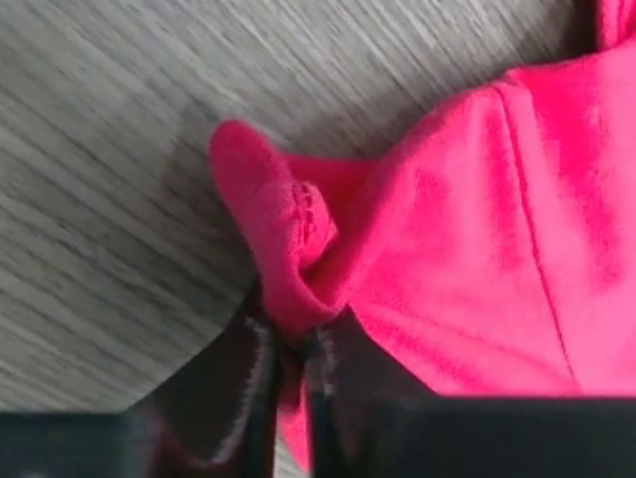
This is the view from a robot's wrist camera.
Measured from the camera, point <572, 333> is 195 mm away.
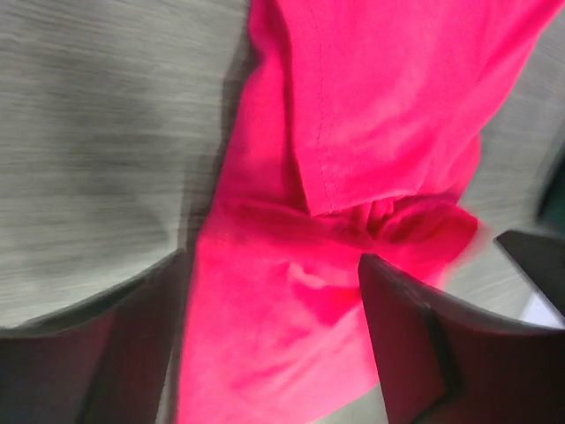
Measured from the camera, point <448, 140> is 209 mm away.
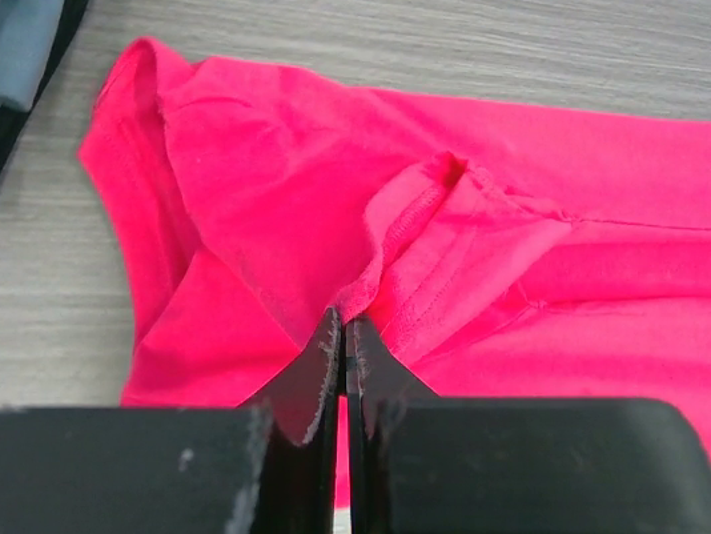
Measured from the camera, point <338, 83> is 298 mm away.
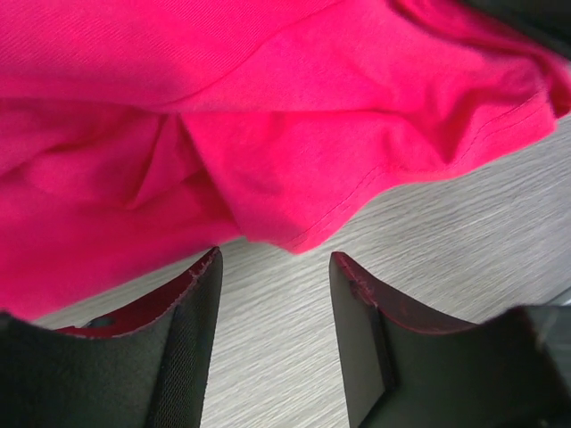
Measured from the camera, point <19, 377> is 36 mm away.
